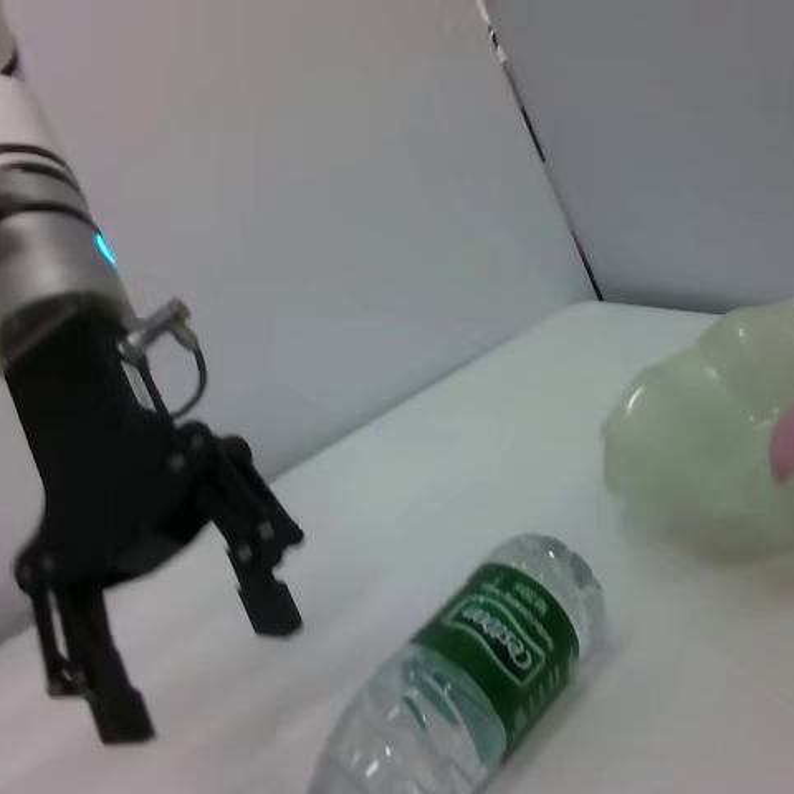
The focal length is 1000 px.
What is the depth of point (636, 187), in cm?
81.1
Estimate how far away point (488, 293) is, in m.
0.933
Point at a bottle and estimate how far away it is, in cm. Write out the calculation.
Location: (473, 664)
Endpoints: (406, 642), (522, 740)
Size in pixels = sqrt((522 - 406)^2 + (740 - 642)^2) = 152 px
Physical size: about 6.2 cm
Distance from the camera = focal length * physical size / size in pixels = 1000 * 6.2 / 152 = 40.8 cm
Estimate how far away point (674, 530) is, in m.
0.526
